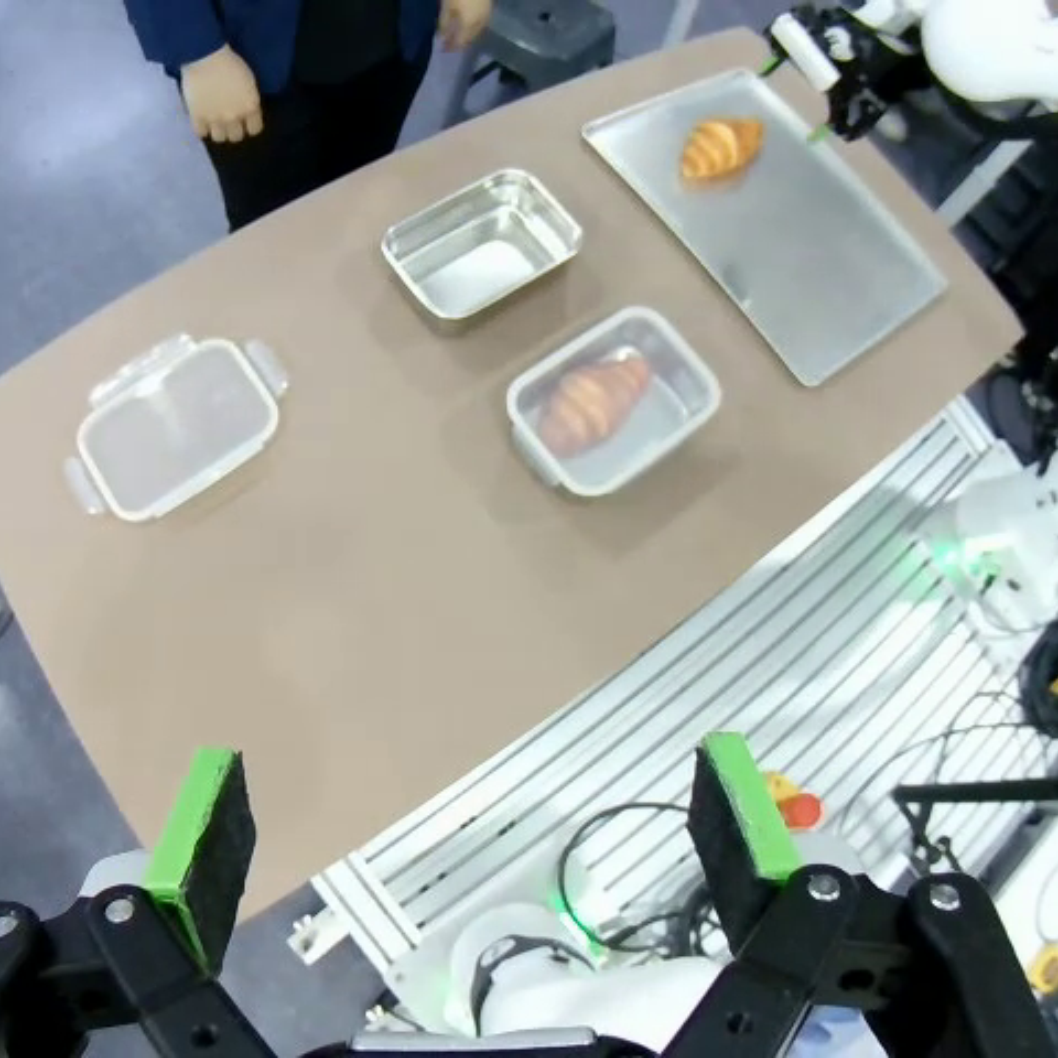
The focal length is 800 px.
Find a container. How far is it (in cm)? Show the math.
Location: (679, 397)
Opposite edges: (568, 344), (653, 464)
Apparent size = √((653 - 568)² + (464 - 344)²) = 147 px
Physical size ≈ 14.0 cm
Depth = focal length × physical size / apparent size = 800 × 14.0 / 147 = 76.2 cm
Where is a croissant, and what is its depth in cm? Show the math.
Location: (591, 402)
Opposite edges: (567, 374), (620, 427)
Apparent size = √((620 - 567)² + (427 - 374)²) = 75 px
Physical size ≈ 7.3 cm
Depth = focal length × physical size / apparent size = 800 × 7.3 / 75 = 77.9 cm
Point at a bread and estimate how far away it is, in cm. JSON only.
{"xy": [724, 144], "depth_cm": 83.4}
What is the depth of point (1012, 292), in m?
1.957
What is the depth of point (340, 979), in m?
1.385
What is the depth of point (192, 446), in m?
0.734
